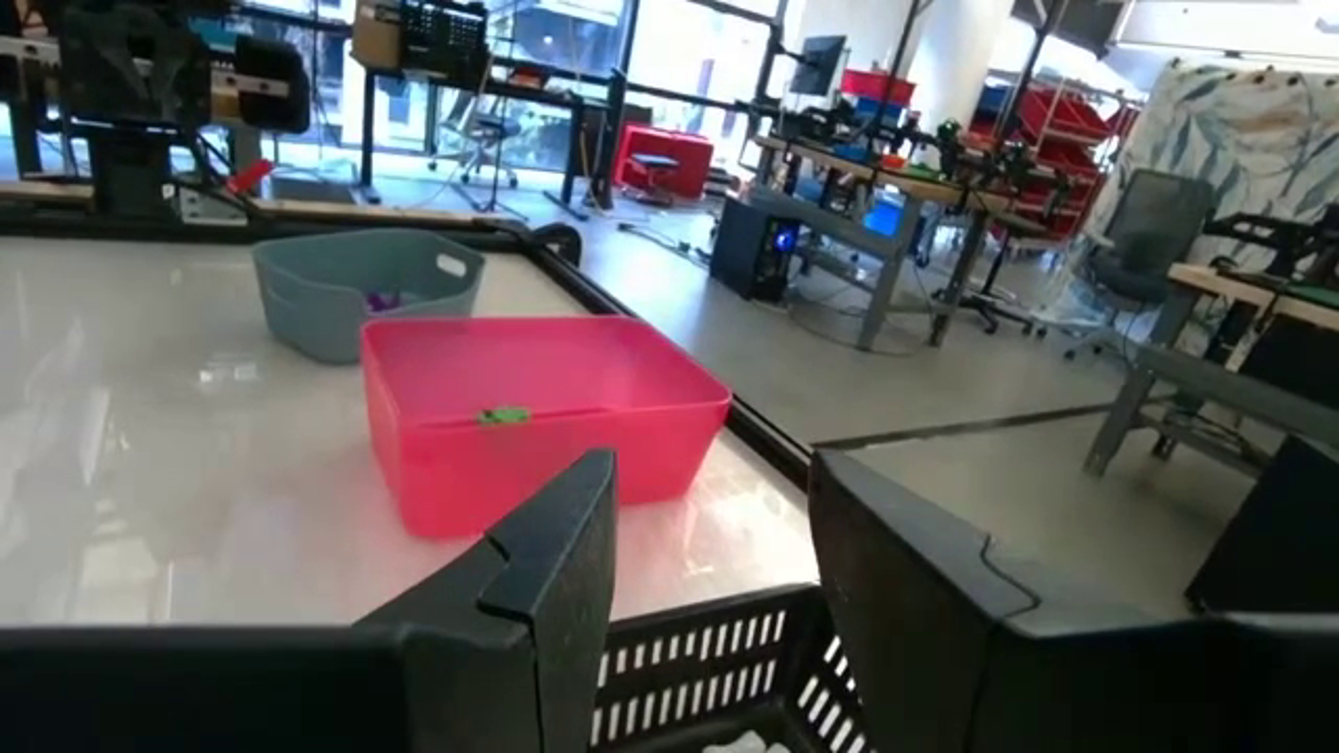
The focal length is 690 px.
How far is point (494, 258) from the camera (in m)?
0.756
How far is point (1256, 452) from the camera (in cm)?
266.5
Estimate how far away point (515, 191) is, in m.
4.590
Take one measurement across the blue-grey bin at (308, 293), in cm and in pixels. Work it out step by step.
Real size ≈ 16.1 cm
Edge pixels: (265, 306), (477, 284)
Apparent size = √((477 - 265)² + (306 - 284)²) = 213 px
